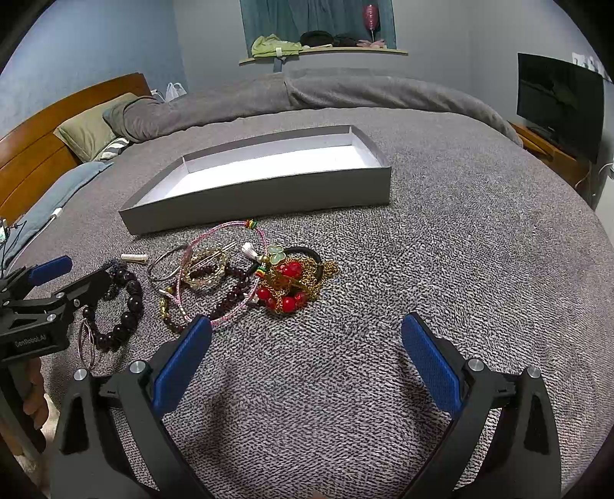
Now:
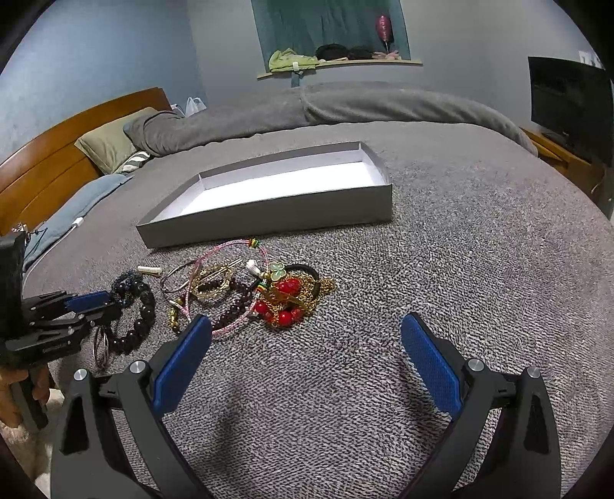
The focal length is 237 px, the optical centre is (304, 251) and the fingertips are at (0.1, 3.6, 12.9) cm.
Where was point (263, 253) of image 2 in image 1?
[261, 235]
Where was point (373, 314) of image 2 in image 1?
[380, 297]
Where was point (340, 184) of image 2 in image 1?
[332, 167]
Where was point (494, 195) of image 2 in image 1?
[486, 183]
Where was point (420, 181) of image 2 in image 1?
[412, 166]
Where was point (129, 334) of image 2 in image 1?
[116, 329]
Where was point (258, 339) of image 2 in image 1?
[259, 327]
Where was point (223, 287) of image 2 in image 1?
[218, 273]
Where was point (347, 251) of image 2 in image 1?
[347, 233]
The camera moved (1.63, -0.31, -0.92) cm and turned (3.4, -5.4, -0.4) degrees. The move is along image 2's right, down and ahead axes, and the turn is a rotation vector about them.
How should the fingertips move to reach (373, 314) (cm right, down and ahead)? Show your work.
Same point in image 1: (380, 297)
Lens distortion: small
Without the rotation = (380, 297) rotated by (-3.4, 5.4, 0.4) degrees = (406, 314)
Disparity in x = 406 - 373 = 33 px
Pixels from centre = 406 - 304 = 102 px
Depth = (focal length * move right - pixels from centre * move ahead) / disparity = (237 * 1.63 - 102 * (-0.92)) / 33 = (386.31 - (-93.84)) / 33 = 480.15 / 33 = 14.5 cm
Right of the camera: about 4.5 cm
Down from the camera: about 4.0 cm
From the fingertips = (right, down, depth) - fingertips = (4.5, 4.0, 14.5) - (0.1, 3.6, 12.9) = (4.4, 0.4, 1.6) cm
Would the fingertips close on that exact spot? maybe
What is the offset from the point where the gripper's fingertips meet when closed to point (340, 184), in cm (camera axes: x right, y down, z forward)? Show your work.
Same point in image 1: (332, 167)
Lens distortion: small
Without the rotation = (332, 167) rotated by (-3.4, 5.4, 0.4) degrees = (355, 182)
Disparity in x = 355 - 340 = 15 px
Pixels from centre = 355 - 304 = 51 px
Depth = (focal length * move right - pixels from centre * move ahead) / disparity = (237 * 1.63 - 51 * (-0.92)) / 15 = (386.31 - (-46.92)) / 15 = 433.23 / 15 = 28.9 cm
Right of the camera: about 4.6 cm
Down from the camera: about -8.5 cm
From the fingertips = (right, down, depth) - fingertips = (4.6, -8.5, 28.9) - (0.1, 3.6, 12.9) = (4.5, -12.1, 16.0) cm
Would the fingertips close on that exact spot? no
